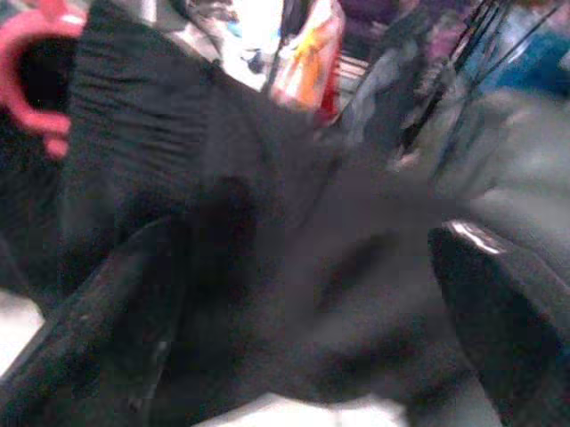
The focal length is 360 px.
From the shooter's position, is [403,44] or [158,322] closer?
[158,322]

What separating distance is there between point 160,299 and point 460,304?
70 millimetres

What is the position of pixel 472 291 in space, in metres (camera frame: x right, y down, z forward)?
(0.043, 0.019, 0.080)

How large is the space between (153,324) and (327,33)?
513mm

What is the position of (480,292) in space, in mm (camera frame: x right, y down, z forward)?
(43, 18, 77)

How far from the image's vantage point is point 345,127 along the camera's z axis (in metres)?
0.476

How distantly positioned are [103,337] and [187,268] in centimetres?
3.9

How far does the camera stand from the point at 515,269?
7.1cm

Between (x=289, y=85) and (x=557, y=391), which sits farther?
(x=289, y=85)

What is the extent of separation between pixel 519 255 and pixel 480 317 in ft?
0.052

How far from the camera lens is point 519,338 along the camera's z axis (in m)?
0.067

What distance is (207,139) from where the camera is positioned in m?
0.108

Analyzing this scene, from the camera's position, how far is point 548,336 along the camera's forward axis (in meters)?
0.060

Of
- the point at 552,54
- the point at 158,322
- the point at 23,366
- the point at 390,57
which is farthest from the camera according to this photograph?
the point at 552,54

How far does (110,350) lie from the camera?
60 millimetres

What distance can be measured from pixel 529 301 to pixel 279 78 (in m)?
0.504

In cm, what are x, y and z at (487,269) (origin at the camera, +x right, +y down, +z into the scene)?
(4.4, 1.3, 7.6)

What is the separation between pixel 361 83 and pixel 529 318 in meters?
0.446

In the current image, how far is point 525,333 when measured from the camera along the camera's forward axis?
0.065 metres

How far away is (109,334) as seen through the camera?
59mm

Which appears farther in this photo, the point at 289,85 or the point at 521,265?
the point at 289,85

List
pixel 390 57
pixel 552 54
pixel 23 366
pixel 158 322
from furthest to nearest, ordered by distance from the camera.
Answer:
pixel 552 54 → pixel 390 57 → pixel 158 322 → pixel 23 366

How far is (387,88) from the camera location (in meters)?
0.475
